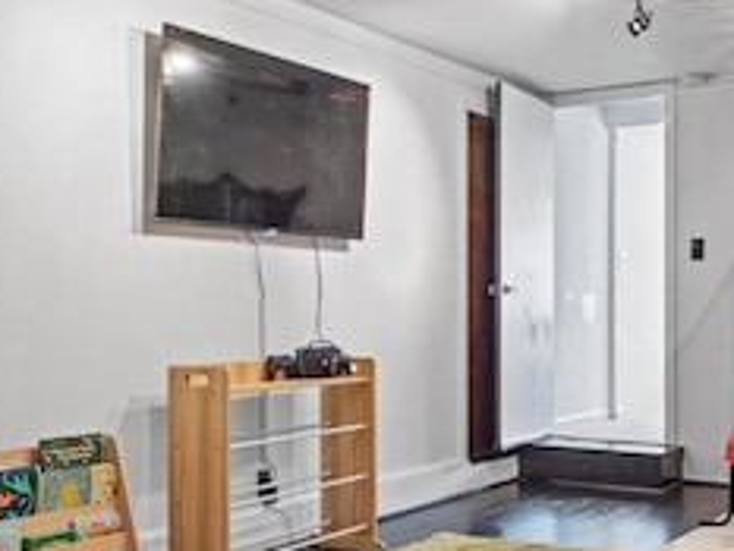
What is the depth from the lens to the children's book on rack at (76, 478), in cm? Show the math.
Edges: (35, 463), (117, 463)
Actual span across the view ≈ 28.7 cm
Span in pixels = 117 - 35 = 82 px
Focal length ≈ 1060 px
Depth = focal length · actual span / span in pixels = 1060 · 28.7 / 82 = 371.0 cm
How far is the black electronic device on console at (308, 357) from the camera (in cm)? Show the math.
Edges: (264, 365), (352, 358)
Actual span across the view ≈ 38.2 cm
Span in pixels = √((352 - 264)² + (365 - 358)²) = 88 px
Depth = focal length · actual span / span in pixels = 1060 · 38.2 / 88 = 460.1 cm
